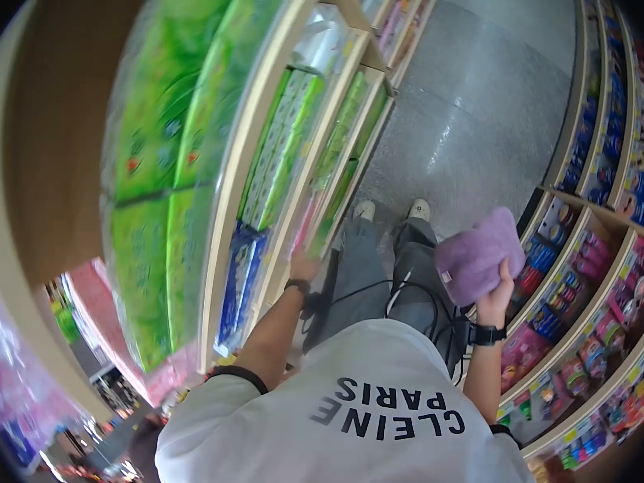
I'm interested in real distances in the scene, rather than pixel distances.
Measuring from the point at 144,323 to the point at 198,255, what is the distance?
0.436 feet

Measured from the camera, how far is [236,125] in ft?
0.814

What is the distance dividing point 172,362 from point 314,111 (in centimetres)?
56.5

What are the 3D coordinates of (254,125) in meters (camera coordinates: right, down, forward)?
(-0.081, -0.138, 0.264)

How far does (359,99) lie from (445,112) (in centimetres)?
66.0

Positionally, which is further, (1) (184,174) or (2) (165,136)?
(1) (184,174)

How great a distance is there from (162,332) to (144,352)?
0.048 m

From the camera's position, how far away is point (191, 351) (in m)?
0.424

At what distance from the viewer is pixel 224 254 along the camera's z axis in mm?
357

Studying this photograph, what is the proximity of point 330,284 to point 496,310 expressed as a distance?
42.1cm

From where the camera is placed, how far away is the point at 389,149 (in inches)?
44.10

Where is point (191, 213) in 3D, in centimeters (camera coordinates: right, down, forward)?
(-15.9, -3.3, 27.0)

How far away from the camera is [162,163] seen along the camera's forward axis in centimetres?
19.1

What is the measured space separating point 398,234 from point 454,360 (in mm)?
768

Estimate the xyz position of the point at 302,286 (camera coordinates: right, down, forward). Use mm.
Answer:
(-44, 100, 546)

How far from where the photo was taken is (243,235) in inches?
20.30

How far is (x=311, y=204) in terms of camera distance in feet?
2.447

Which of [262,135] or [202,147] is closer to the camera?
[202,147]

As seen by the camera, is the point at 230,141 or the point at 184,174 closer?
the point at 184,174

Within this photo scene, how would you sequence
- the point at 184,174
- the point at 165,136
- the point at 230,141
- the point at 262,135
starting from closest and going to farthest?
the point at 165,136
the point at 184,174
the point at 230,141
the point at 262,135

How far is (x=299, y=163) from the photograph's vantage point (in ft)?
1.559

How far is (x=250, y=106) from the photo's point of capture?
24.2cm

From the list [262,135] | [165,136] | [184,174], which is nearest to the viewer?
[165,136]
